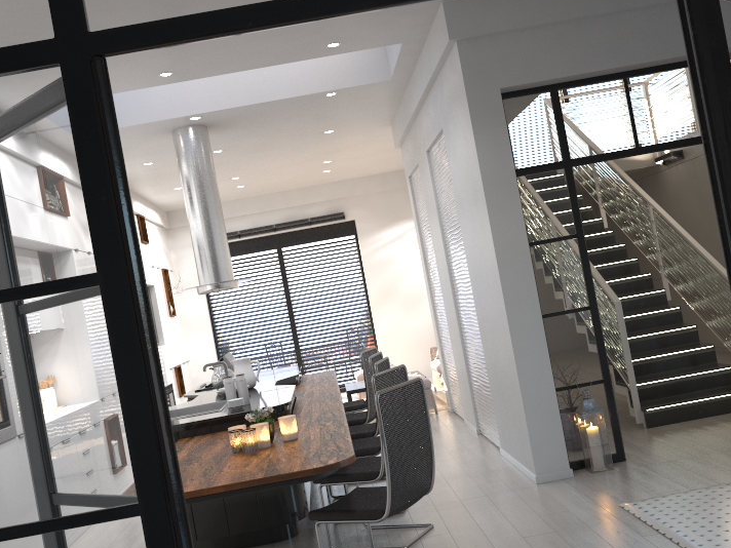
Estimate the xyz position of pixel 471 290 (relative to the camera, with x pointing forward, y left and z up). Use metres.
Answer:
(7.63, -0.89, -0.14)

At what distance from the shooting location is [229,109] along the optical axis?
821 centimetres

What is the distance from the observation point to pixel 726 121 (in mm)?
2057

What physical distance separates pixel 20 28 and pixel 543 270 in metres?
4.92

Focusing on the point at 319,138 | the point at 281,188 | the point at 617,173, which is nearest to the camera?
the point at 617,173

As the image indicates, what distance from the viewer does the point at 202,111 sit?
8.17 metres

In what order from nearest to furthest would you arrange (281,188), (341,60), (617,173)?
(341,60) → (617,173) → (281,188)

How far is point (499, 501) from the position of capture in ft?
19.4

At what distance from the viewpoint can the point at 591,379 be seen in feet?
21.2

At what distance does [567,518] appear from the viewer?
17.2 ft

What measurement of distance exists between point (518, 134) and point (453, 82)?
63 cm

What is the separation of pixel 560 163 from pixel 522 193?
34 cm

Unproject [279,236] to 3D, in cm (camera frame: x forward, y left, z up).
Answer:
(1467, 139, 60)

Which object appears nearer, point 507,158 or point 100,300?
point 100,300

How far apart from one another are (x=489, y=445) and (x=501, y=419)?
0.81m

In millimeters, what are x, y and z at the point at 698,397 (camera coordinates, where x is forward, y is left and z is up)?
(7476, -2710, -1008)

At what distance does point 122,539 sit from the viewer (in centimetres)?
197

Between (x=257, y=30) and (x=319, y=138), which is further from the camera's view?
(x=319, y=138)

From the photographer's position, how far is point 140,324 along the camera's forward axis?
1.97 meters

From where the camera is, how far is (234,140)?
9.66 metres

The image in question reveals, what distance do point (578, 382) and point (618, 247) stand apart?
3.77 metres

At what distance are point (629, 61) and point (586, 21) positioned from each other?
404mm

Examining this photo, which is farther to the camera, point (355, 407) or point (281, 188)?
point (281, 188)
